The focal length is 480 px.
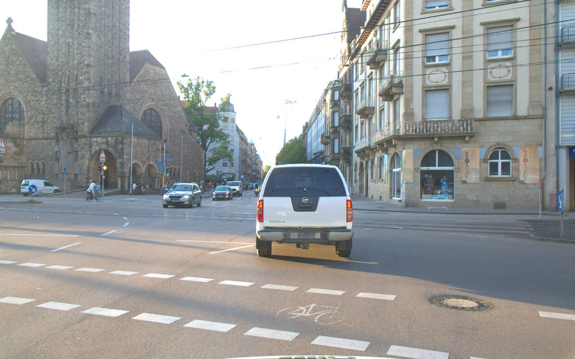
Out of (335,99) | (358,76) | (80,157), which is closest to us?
(358,76)

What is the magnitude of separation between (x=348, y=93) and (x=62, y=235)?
153ft

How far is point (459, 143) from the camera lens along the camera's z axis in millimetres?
32025

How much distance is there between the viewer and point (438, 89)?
3265 centimetres

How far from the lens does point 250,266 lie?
8660 mm

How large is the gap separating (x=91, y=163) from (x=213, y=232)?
49357 millimetres

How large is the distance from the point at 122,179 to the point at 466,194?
131ft

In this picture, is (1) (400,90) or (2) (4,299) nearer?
(2) (4,299)

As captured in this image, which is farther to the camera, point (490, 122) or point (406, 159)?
point (406, 159)

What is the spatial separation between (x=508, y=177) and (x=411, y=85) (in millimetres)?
8587

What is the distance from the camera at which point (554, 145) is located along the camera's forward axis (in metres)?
29.9

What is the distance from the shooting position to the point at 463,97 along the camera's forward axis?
1259 inches

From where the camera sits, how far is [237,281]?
292 inches

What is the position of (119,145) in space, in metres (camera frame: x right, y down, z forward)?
(-20.21, -3.46, 56.73)

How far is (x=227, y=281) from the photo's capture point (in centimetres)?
746

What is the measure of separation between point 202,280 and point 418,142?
1087 inches

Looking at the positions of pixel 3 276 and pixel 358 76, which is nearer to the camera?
pixel 3 276

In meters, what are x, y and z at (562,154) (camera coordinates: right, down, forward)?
(16.70, -1.32, 29.87)

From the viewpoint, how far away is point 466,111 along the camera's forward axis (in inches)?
1254

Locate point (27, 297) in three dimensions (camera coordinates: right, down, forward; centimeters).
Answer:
(-355, 154, 647)

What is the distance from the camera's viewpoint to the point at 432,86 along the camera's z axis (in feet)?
107

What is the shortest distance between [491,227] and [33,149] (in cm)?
6070

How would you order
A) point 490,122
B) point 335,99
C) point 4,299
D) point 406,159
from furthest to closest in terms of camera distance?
point 335,99, point 406,159, point 490,122, point 4,299
